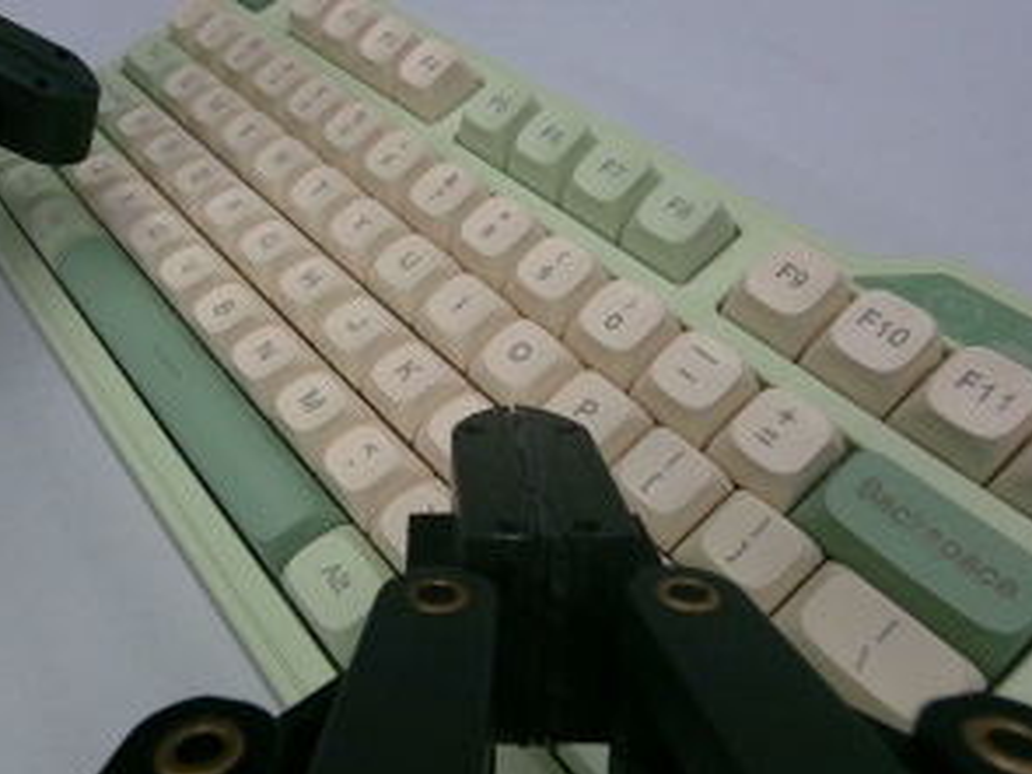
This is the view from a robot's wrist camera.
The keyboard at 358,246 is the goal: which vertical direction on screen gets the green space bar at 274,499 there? Up
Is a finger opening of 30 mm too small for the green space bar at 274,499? No
